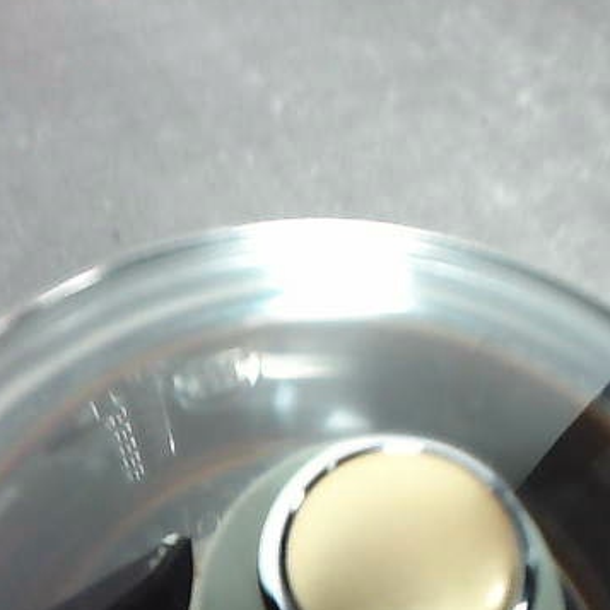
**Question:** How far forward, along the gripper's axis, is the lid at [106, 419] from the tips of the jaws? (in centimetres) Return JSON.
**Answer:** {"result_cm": 8.0}

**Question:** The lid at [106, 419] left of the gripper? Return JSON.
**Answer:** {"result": true}

